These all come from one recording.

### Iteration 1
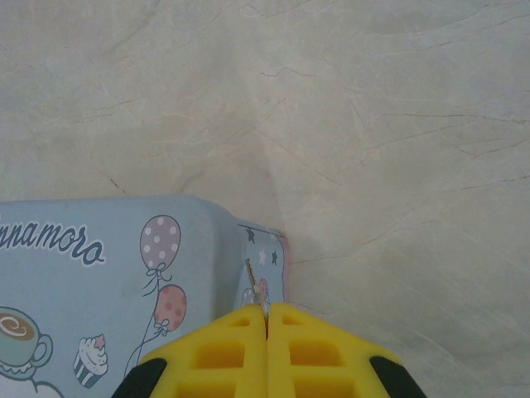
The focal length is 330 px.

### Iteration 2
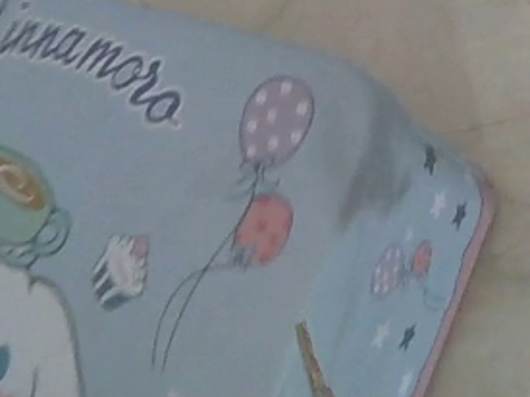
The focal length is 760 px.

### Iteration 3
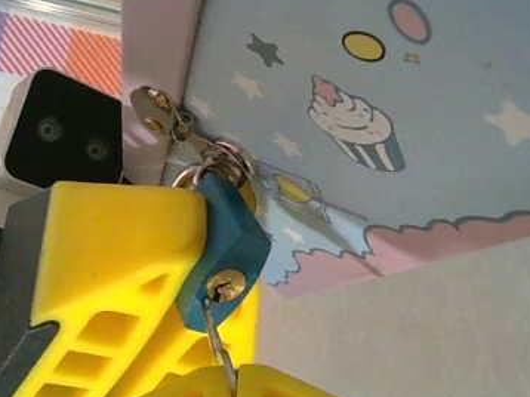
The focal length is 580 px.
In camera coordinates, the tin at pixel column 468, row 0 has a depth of 6 cm.
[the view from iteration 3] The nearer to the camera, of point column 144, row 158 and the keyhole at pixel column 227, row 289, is the keyhole at pixel column 227, row 289.
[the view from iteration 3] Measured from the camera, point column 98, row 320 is 12 cm away.
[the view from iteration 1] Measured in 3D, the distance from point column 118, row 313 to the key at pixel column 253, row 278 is 4 cm.
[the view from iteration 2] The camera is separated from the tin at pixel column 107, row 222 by 16 cm.
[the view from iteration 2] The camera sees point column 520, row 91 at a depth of 20 cm.
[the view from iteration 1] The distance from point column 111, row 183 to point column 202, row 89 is 9 cm.
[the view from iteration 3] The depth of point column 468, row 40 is 7 cm.
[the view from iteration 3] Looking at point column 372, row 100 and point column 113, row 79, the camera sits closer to point column 372, row 100.
